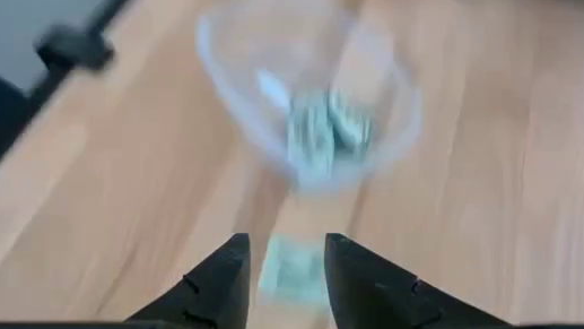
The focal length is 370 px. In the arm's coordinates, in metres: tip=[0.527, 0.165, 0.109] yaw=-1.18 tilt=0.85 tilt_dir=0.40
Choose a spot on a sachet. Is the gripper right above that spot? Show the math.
Sachet: at (290, 276)
Going straight down, the gripper lands at: (270, 309)
Error right in the picture ≈ 0.012 m
Error up in the picture ≈ 0.019 m
Picture right, in the arm's axes = (cos(yaw), sin(yaw)) = (cos(-1.18), sin(-1.18)) = (0.381, -0.925)
Picture up, in the arm's axes = (-sin(yaw), cos(yaw)) = (0.925, 0.381)
Move = error right * picture right + error up * picture up = 0.012 * (0.381, -0.925) + 0.019 * (0.925, 0.381) = (0.022, -0.004) m
New position = tip + move = (0.527, 0.165) + (0.022, -0.004) = (0.549, 0.161) m
Distance to move = sqrt(0.022^2 + (-0.004)^2) = 0.022 m
Lined up (within 0.02 m)? 0.022 >= 0.02, so no
